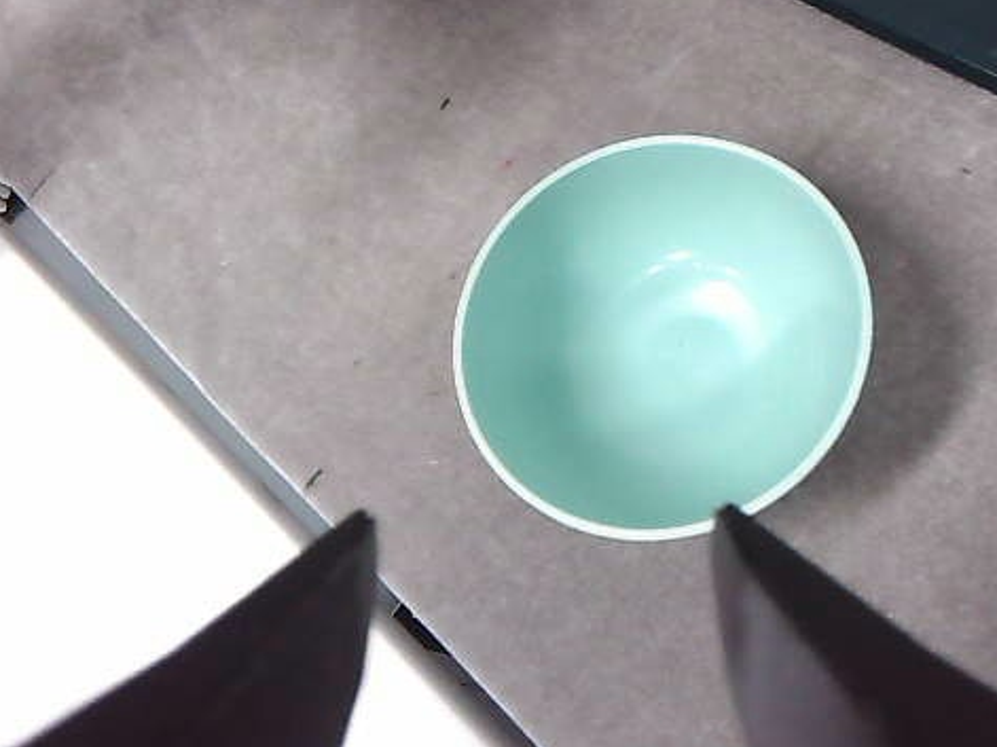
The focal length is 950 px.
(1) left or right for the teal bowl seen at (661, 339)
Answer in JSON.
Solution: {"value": "right"}
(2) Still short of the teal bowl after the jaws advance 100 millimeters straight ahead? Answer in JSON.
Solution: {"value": true}
